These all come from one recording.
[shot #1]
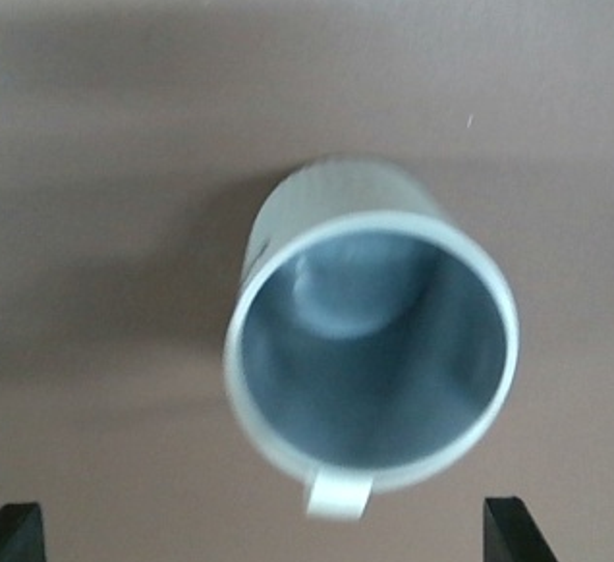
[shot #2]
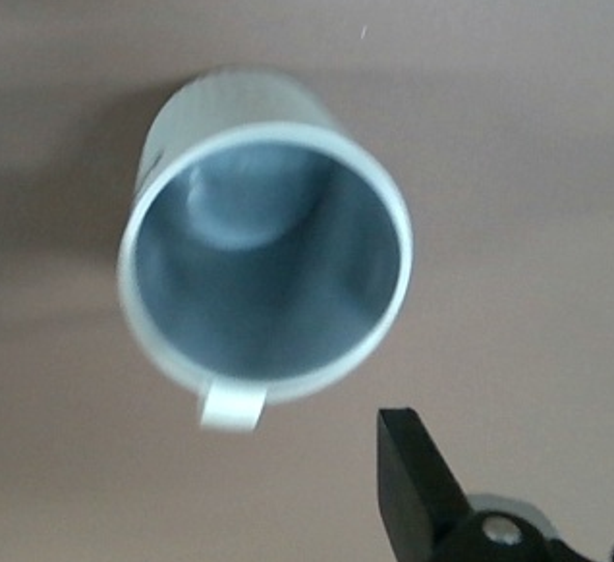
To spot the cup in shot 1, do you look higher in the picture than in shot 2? No.
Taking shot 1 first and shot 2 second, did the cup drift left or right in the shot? Left.
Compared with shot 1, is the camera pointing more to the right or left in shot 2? Right.
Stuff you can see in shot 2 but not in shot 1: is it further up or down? Down.
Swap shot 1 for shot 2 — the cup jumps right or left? Left.
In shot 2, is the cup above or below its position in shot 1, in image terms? Above.
